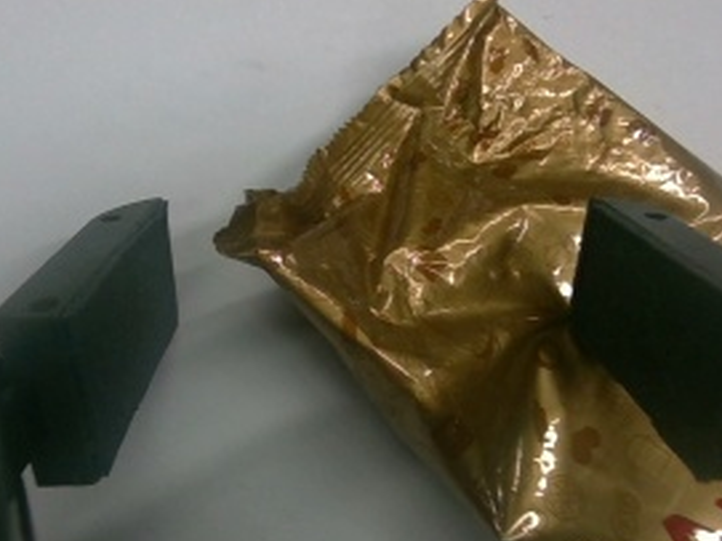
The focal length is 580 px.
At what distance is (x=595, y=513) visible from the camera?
0.096 m

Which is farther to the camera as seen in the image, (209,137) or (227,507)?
(209,137)

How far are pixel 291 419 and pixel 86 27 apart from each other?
92 mm

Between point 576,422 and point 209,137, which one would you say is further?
point 209,137

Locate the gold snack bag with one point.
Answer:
[491,321]

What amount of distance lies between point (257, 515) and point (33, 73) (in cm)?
9.4

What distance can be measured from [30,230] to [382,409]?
0.227ft

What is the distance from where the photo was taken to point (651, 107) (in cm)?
16.4

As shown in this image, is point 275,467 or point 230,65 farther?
point 230,65

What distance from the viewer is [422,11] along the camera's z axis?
0.152m

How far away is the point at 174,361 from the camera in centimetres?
9.9

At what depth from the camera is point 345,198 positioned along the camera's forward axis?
0.090 meters

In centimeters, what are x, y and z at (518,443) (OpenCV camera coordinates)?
(2.5, 2.8, 9.6)

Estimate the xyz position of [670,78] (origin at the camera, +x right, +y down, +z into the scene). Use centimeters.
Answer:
(9.1, -5.7, 17.2)

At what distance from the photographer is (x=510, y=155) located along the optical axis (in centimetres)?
9.9

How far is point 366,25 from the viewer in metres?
0.143

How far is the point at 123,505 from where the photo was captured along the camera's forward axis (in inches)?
3.47
